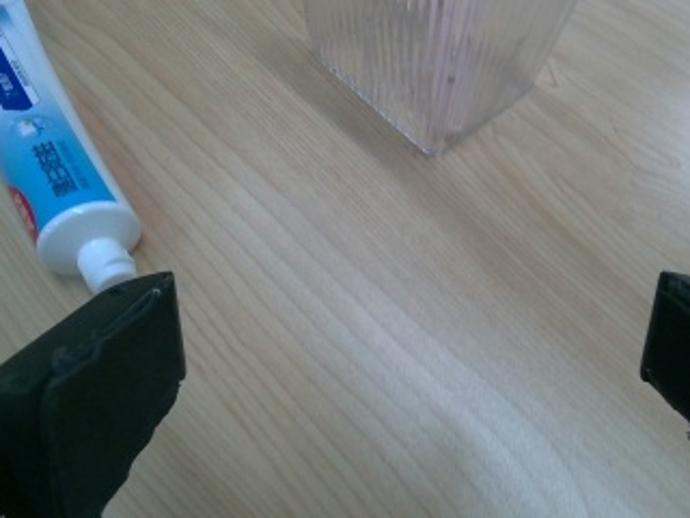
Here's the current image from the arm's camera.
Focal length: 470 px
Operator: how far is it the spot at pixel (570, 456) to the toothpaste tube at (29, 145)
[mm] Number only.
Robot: 243
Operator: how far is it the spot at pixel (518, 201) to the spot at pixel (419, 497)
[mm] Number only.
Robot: 134
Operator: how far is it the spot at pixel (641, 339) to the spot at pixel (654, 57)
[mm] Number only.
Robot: 170
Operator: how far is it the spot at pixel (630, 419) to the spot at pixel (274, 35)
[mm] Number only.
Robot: 258
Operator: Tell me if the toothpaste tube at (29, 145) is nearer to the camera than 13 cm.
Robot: no
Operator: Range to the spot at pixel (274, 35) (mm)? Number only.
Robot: 267
